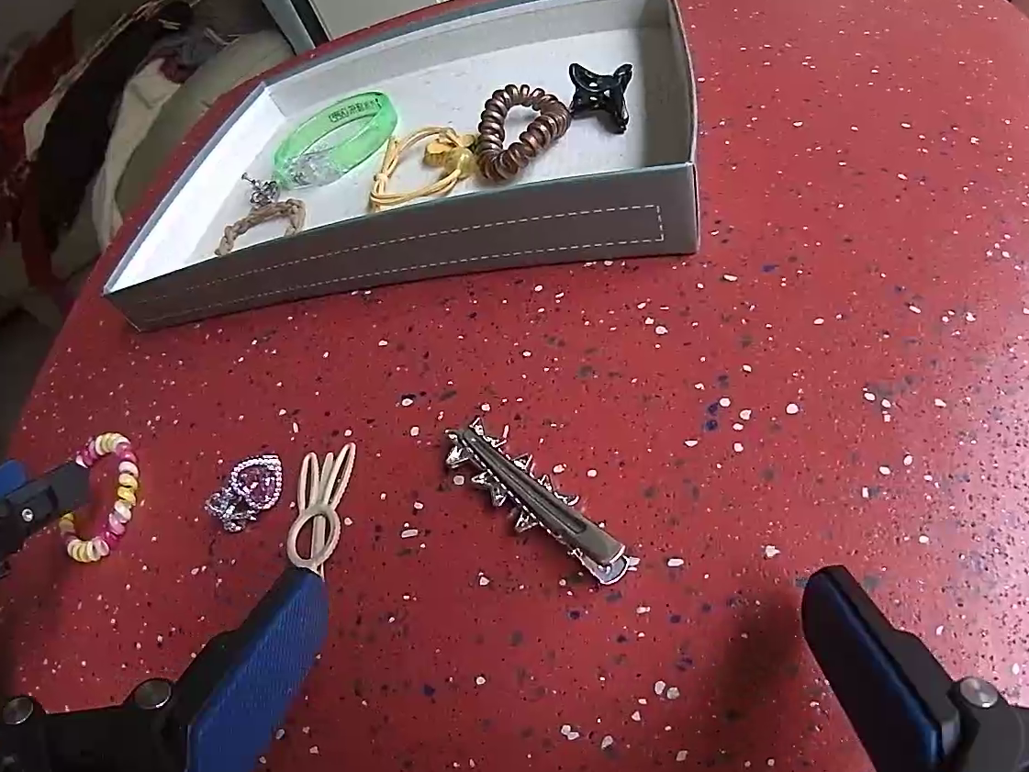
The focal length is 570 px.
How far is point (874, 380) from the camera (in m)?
0.140
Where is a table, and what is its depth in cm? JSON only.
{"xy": [899, 263], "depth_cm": 15.7}
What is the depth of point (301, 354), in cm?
20.1
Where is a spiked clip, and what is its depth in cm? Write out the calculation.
Location: (533, 507)
Endpoints: (514, 529), (552, 486)
Size in pixels = sqrt((552 - 514)^2 + (529 - 486)^2) = 57 px
Actual size: about 1.5 cm
Depth = focal length * actual size / size in pixels = 570 * 1.5 / 57 = 15.0 cm
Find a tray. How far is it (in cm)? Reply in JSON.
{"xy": [414, 236], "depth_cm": 18.0}
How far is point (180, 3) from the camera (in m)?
0.824
